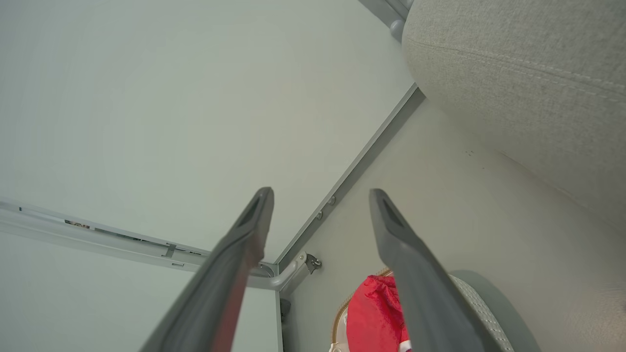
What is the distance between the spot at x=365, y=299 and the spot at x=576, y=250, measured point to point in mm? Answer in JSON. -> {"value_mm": 333}
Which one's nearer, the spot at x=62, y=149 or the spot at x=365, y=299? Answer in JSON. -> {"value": "spot at x=365, y=299"}
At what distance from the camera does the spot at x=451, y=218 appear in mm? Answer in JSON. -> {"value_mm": 529}
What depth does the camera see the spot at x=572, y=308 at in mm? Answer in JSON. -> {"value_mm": 322}
